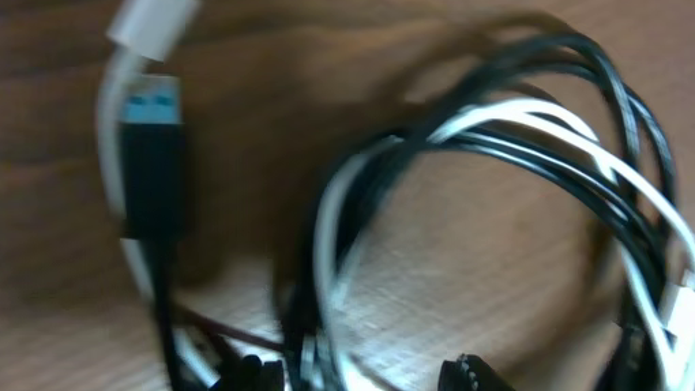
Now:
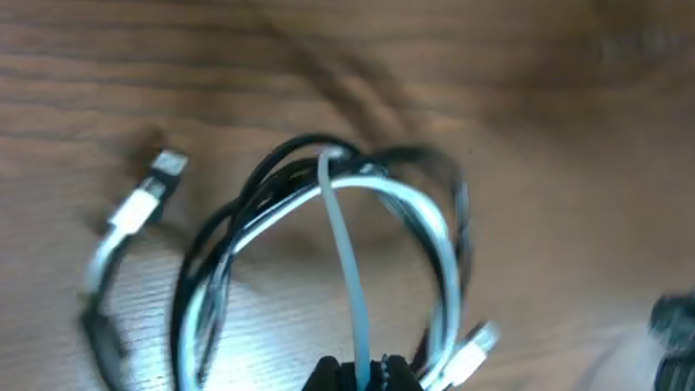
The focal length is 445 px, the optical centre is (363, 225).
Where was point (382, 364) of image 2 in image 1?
on the gripper
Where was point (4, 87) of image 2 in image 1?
out of view
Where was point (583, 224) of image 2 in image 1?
out of view
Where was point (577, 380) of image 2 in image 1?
out of view
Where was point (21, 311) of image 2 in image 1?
out of view
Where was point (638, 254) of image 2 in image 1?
out of view
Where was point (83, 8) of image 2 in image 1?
out of view
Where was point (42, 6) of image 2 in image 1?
out of view
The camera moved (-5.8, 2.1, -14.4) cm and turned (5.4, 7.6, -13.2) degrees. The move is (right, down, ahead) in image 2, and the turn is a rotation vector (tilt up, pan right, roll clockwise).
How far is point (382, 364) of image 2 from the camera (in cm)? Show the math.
Same point in image 1: it moves with the camera, so can't triangulate
Depth ≈ 8.9 cm
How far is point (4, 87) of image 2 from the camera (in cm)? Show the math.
Same point in image 1: out of view, so can't triangulate
Depth ≈ 19.3 cm
